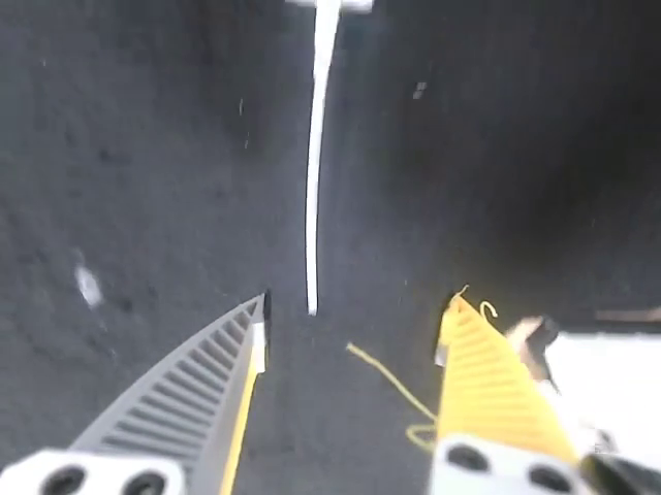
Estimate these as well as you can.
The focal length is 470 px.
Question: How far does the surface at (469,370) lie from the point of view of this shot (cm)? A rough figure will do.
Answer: Looks like 10 cm.

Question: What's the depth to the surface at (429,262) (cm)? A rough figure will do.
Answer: 18 cm from the camera.

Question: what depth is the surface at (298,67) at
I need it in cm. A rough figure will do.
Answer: Approximately 15 cm.

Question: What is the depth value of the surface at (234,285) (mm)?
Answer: The surface at (234,285) sits about 180 mm away.

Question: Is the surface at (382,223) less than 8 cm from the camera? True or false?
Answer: False

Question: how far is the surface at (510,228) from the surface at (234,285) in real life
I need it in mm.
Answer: Around 104 mm.

